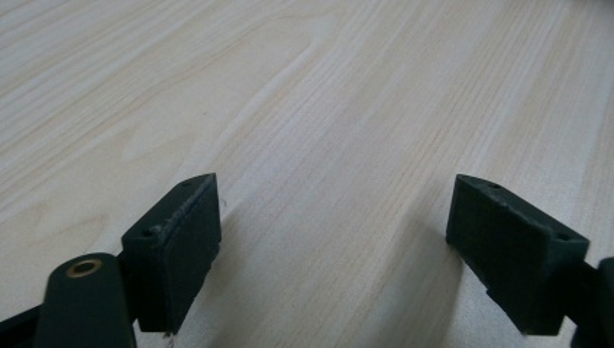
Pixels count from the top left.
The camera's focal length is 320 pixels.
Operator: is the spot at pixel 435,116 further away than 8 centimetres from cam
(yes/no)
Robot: yes
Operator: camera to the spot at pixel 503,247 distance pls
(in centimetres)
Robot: Looking through the camera, the spot at pixel 503,247 is about 7.1 centimetres away.
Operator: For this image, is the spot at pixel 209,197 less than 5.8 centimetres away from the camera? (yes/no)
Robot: no
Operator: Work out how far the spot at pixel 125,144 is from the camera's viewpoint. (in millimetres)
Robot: The camera is separated from the spot at pixel 125,144 by 121 millimetres.
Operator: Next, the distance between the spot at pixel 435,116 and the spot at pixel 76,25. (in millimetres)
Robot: The spot at pixel 435,116 and the spot at pixel 76,25 sit about 178 millimetres from each other.
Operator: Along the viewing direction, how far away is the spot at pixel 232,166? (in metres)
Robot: The distance between the lens and the spot at pixel 232,166 is 0.117 metres.
